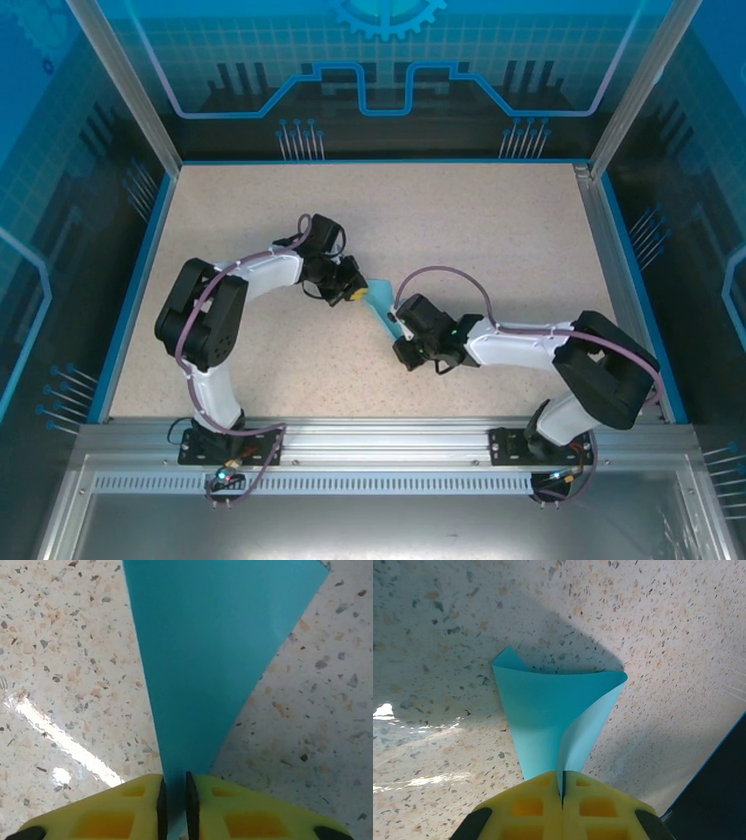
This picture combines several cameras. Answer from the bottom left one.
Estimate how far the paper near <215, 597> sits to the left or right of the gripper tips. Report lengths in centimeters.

1.2 centimeters to the right

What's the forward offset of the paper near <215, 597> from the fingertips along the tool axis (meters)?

Around 0.035 meters

